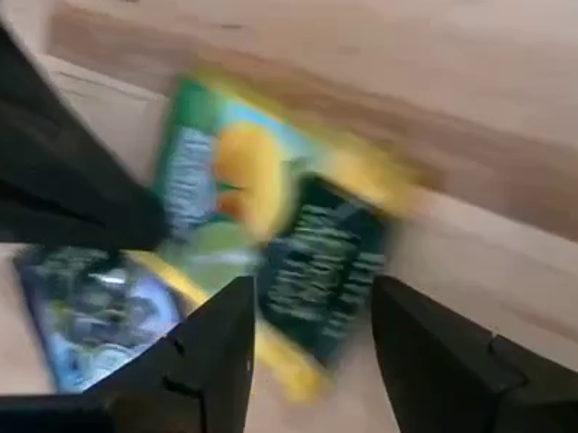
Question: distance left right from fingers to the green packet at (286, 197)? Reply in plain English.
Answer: 0.8 cm left to line up with the green packet at (286, 197).

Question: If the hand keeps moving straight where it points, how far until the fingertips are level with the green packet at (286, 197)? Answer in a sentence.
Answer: I'd say 1.0 cm.

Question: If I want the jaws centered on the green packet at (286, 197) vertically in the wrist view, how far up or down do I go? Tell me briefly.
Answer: 2.0 cm up relative to the gripper axis.

